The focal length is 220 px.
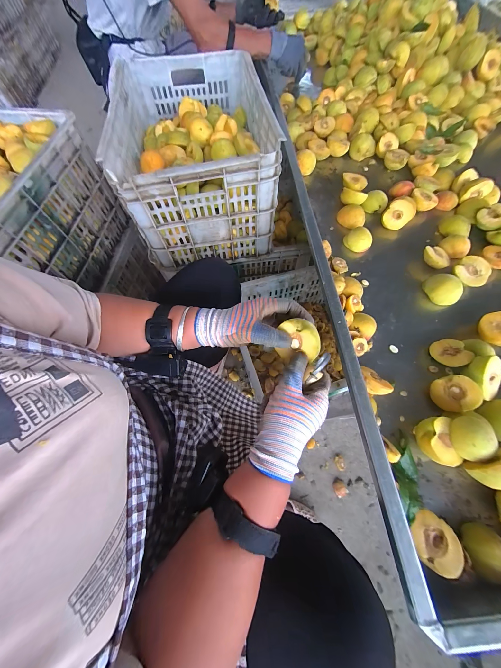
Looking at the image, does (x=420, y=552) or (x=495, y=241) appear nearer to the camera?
(x=420, y=552)

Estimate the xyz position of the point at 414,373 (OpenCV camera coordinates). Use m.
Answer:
(0.289, 0.070, 0.390)

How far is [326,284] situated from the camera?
41.2 centimetres

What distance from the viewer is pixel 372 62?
0.735 metres

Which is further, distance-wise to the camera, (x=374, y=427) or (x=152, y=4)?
(x=152, y=4)

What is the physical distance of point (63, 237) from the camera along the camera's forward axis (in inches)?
20.33

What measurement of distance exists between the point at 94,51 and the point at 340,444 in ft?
5.405

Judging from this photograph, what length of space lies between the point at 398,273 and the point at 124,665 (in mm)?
659

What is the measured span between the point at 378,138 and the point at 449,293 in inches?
22.74

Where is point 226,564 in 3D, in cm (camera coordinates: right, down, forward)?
(-2.2, 20.8, 19.9)

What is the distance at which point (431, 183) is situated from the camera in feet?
1.865

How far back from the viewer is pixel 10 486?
13.3 centimetres

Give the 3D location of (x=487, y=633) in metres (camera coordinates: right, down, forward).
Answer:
(0.241, 0.305, 0.225)

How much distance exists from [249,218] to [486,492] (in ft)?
2.167

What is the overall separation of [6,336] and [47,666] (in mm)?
192

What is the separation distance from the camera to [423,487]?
0.321 meters

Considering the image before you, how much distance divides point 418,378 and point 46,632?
49.3 centimetres

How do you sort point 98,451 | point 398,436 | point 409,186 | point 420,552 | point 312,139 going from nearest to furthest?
point 98,451
point 420,552
point 398,436
point 409,186
point 312,139

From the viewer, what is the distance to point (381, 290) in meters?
0.467

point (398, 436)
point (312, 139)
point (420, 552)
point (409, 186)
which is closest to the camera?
point (420, 552)

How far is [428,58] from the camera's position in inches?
27.88

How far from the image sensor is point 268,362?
63.7 cm

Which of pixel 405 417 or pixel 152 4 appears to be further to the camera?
pixel 152 4
